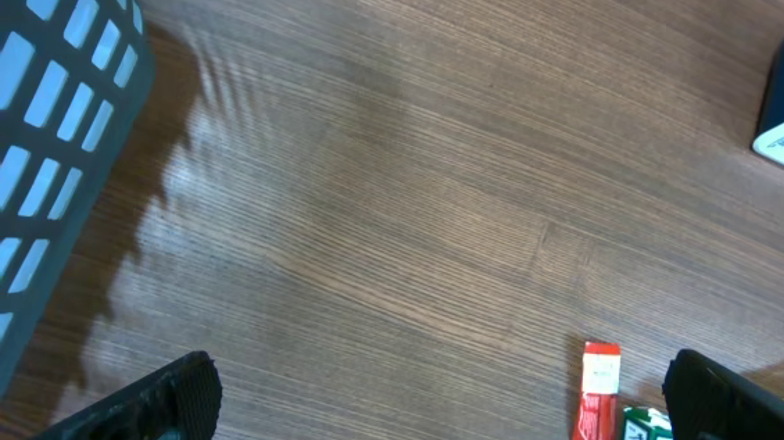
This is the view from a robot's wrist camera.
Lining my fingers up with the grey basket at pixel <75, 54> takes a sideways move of 15.7cm left.
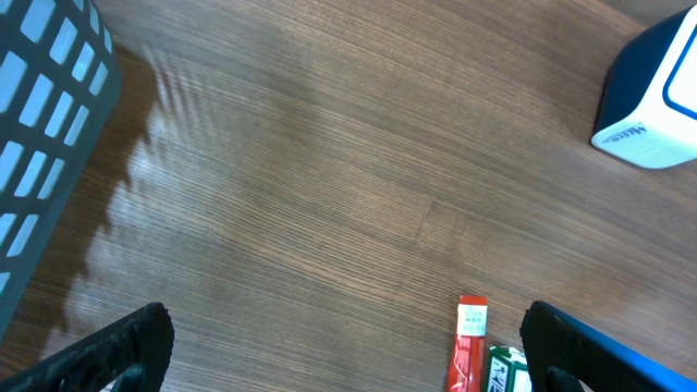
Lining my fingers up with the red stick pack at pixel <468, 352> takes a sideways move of 10.2cm right.
